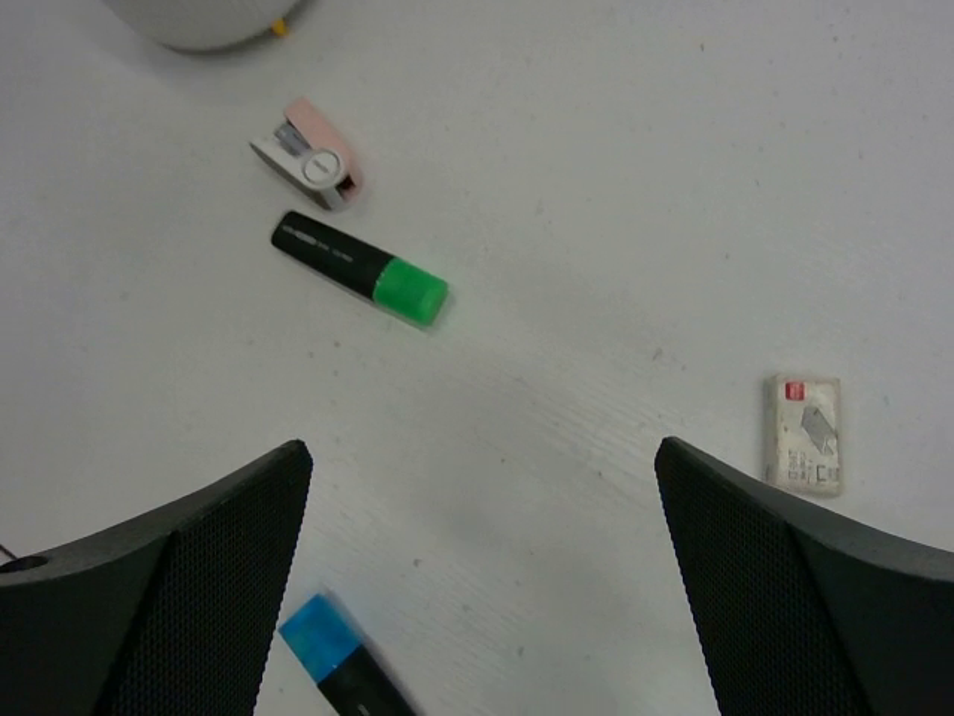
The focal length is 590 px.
Query: Excluding the object nearer the right edge of the view, which one remains, the green highlighter at x=355, y=264 or the small white eraser at x=802, y=451?
Result: the green highlighter
Query: To give the small white eraser at x=802, y=451 more sideways clearance from the green highlighter at x=355, y=264, which way should the small white eraser at x=802, y=451 be slid in the image, left or right?
Result: right
